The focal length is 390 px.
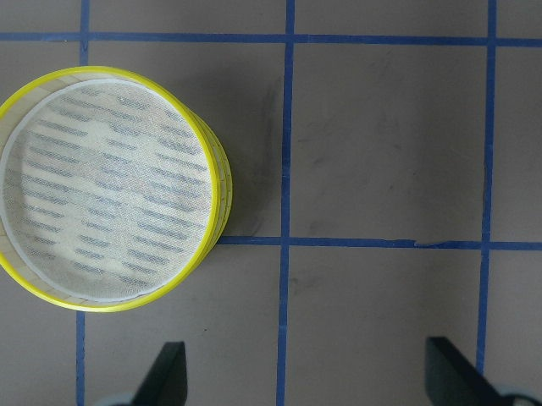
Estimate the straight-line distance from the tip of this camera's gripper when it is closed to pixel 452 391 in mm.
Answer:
58

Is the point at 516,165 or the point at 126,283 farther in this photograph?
the point at 516,165

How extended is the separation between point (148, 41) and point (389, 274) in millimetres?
397

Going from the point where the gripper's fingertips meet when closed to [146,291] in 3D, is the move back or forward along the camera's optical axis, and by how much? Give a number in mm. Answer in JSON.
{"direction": "forward", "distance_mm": 214}

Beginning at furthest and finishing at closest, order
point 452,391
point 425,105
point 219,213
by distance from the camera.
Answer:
point 425,105 → point 219,213 → point 452,391

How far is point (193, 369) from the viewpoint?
472 millimetres

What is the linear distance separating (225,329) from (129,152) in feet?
0.774

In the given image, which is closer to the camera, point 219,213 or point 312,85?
point 219,213

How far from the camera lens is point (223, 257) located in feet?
1.533

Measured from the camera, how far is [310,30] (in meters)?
0.458

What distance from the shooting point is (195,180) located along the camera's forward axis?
1.238ft

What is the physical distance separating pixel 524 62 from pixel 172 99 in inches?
16.01

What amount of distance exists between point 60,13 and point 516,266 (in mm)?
619

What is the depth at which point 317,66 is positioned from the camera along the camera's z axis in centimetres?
45.9

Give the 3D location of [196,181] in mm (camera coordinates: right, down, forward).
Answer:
(-77, -18, 377)

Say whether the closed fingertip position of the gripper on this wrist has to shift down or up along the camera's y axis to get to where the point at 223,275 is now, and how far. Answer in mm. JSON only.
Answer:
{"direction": "down", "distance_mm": 30}

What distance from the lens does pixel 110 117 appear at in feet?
1.234

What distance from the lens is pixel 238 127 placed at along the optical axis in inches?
18.20

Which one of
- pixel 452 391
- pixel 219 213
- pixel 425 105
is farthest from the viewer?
pixel 425 105

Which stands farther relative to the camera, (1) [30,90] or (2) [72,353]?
(2) [72,353]

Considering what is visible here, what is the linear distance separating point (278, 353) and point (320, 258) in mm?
125

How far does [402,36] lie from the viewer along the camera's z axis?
45.7cm

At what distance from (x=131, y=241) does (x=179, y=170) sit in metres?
0.083

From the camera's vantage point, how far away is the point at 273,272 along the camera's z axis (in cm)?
46.8

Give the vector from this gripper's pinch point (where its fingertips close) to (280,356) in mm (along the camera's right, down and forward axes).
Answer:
(-5, 128, 311)

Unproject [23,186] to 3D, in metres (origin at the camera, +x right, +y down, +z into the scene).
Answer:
(-0.243, -0.013, 0.374)

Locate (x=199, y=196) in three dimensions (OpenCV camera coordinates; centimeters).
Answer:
(-7.4, -0.4, 37.7)
